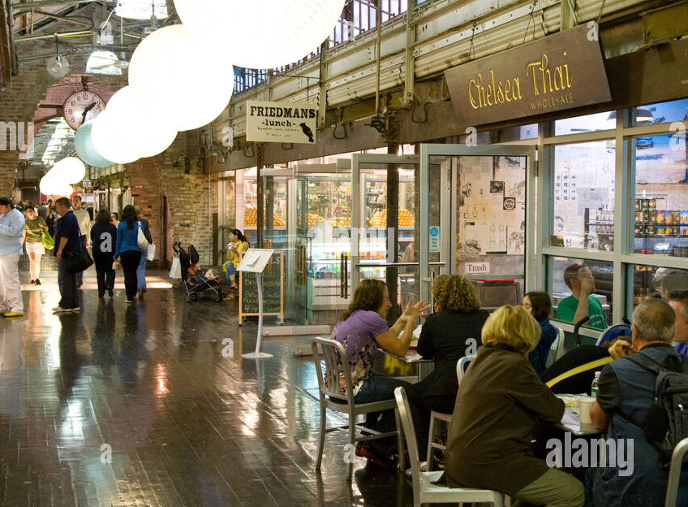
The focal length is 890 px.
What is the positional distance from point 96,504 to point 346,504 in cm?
136

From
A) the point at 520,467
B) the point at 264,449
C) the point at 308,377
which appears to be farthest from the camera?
the point at 308,377

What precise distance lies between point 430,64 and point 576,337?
3701 millimetres

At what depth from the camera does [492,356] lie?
149 inches

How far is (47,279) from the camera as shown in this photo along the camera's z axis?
63.4 ft

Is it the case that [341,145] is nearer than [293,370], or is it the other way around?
[293,370]

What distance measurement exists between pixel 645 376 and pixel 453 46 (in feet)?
18.8

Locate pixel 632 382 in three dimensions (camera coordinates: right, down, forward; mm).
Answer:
(1150, 513, 3520)

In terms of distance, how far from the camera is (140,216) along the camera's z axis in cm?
2237

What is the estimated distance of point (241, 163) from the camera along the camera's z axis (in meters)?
17.2

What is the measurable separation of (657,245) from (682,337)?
219cm

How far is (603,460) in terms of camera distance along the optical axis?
11.8 feet

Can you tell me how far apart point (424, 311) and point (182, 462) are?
2136mm

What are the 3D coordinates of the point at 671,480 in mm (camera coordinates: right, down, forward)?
(1188, 823, 3192)

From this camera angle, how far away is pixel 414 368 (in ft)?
21.1

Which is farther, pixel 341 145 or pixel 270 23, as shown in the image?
pixel 341 145

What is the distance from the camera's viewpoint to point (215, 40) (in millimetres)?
4013

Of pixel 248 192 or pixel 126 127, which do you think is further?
pixel 248 192

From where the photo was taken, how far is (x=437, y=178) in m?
7.71

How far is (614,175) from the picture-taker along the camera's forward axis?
6870mm

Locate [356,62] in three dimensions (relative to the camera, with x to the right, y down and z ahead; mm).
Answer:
(161, -2417, 11385)

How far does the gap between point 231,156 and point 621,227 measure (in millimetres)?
12258

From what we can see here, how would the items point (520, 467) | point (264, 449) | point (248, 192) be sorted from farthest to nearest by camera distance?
point (248, 192) → point (264, 449) → point (520, 467)
